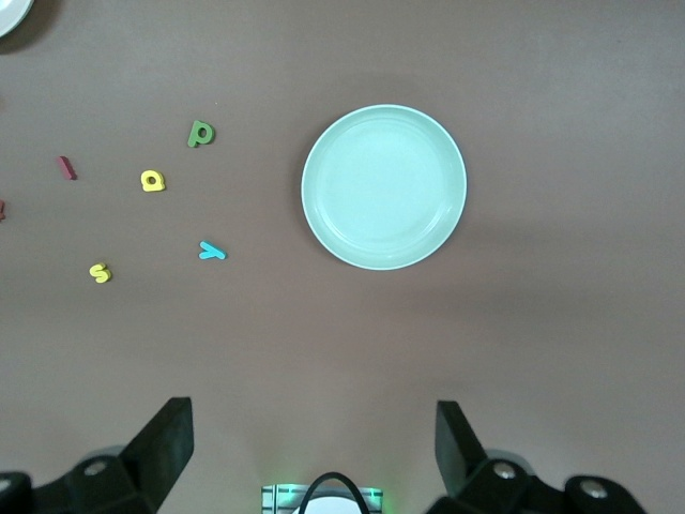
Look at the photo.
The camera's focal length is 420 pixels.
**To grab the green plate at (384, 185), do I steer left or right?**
I'd say right.

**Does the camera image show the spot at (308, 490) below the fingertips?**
Yes.

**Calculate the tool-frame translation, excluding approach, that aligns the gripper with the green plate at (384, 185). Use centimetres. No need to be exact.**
Move the gripper 6cm right and 11cm up.

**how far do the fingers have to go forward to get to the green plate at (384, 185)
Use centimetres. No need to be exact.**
Around 37cm forward.

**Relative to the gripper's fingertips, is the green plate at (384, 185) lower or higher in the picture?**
In the picture, the green plate at (384, 185) appears higher than the gripper's fingertips.

